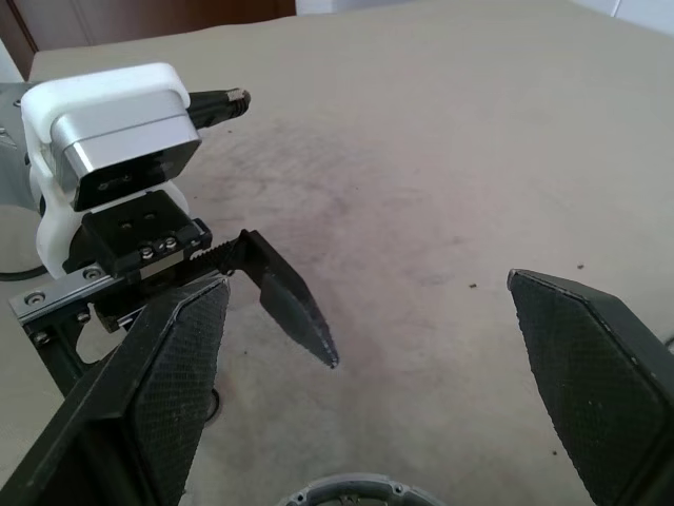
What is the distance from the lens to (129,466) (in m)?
0.061

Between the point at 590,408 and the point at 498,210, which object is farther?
the point at 498,210

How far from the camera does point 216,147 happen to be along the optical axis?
1.225 feet

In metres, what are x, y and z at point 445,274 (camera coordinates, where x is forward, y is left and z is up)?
(0.254, -0.070, -0.012)

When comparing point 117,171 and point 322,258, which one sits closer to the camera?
point 117,171

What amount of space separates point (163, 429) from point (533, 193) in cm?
30.9

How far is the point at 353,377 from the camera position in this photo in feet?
0.679

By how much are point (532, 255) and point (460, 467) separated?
14.3 centimetres

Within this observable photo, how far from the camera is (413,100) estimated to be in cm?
41.9

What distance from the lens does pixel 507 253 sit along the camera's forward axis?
0.264 metres

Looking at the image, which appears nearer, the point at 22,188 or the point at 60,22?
the point at 22,188

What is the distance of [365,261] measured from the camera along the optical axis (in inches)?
10.42

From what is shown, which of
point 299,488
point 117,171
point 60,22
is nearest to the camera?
point 117,171

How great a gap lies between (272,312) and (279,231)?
3.89 inches

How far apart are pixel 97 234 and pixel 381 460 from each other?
0.146 meters

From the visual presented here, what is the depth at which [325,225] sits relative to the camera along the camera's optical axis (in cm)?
29.1

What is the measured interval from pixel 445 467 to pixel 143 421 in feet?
0.502

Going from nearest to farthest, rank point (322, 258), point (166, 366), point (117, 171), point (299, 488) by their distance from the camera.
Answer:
1. point (166, 366)
2. point (117, 171)
3. point (299, 488)
4. point (322, 258)

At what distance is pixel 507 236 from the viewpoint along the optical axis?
0.276 m

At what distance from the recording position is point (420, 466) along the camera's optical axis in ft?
0.581

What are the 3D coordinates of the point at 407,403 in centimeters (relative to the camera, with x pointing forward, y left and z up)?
(19.7, -3.6, -7.0)

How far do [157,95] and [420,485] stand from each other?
0.579 feet

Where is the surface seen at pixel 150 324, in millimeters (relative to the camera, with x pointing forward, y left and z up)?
(72, 31, -12)
